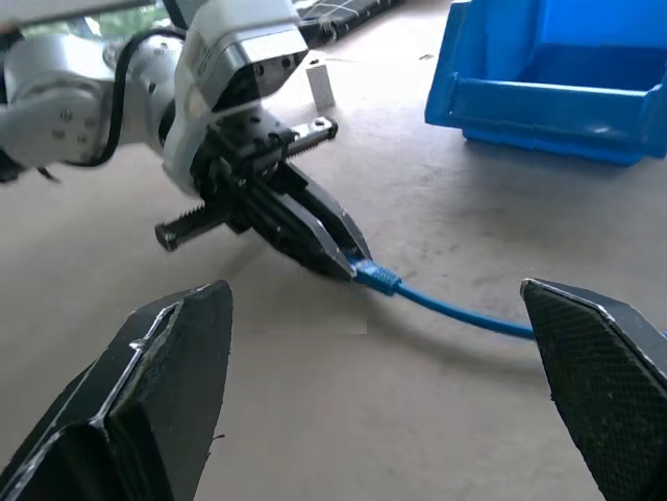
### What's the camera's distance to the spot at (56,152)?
0.242 metres

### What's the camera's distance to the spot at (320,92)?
0.370 metres

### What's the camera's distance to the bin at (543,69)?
0.314 metres

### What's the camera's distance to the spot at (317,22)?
0.477 metres

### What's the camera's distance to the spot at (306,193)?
0.225 metres

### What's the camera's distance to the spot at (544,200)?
0.217 metres

